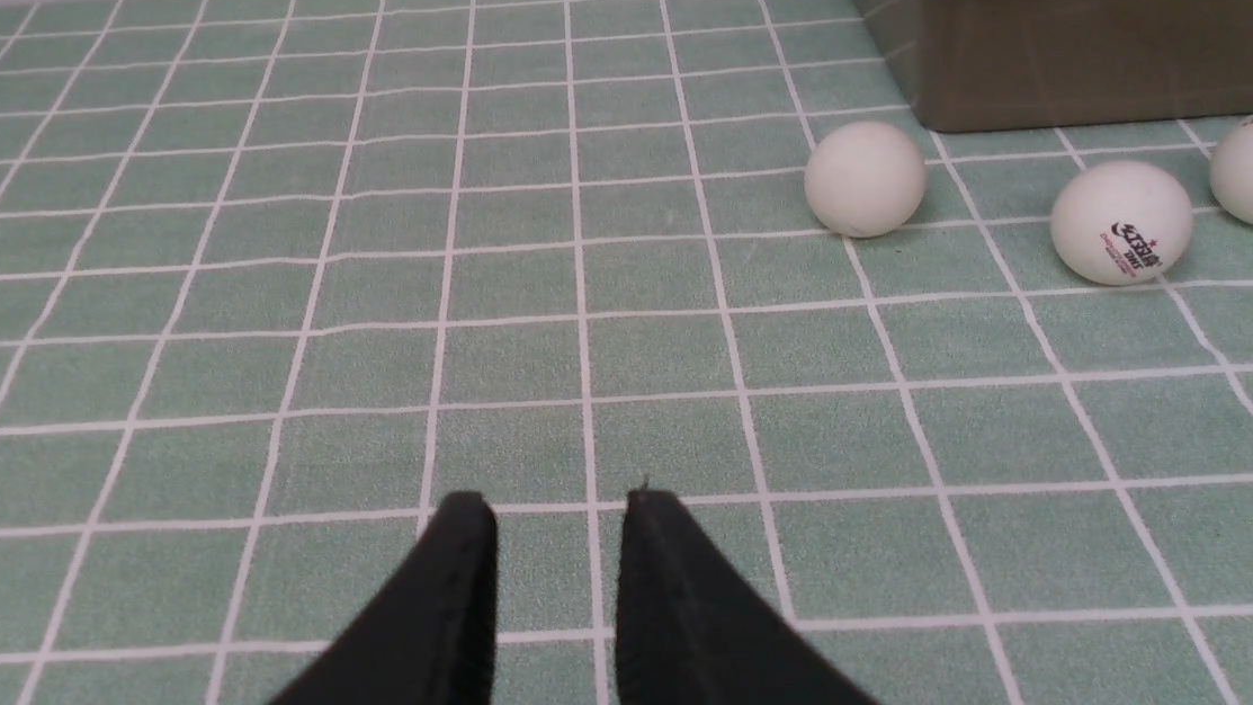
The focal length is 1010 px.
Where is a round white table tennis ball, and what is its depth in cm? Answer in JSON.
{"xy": [1120, 228], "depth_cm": 31.6}
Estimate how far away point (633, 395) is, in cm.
31.8
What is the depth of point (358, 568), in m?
0.28
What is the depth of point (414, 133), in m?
0.44
